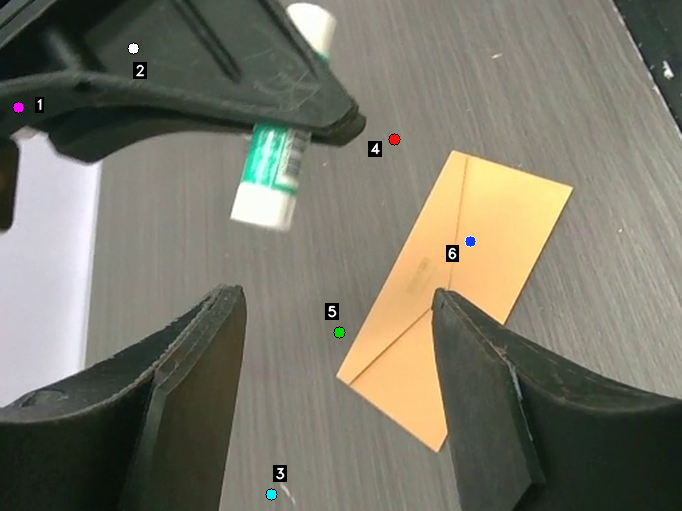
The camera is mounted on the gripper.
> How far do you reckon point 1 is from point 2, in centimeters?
About 4 centimetres.
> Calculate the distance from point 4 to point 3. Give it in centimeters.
About 34 centimetres.
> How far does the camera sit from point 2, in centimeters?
About 16 centimetres.
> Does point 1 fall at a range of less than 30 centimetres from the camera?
Yes.
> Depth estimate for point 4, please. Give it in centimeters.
About 49 centimetres.
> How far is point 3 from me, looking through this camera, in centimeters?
About 46 centimetres.
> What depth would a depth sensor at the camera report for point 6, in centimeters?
About 41 centimetres.
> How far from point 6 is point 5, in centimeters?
About 14 centimetres.
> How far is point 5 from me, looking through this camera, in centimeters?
About 47 centimetres.
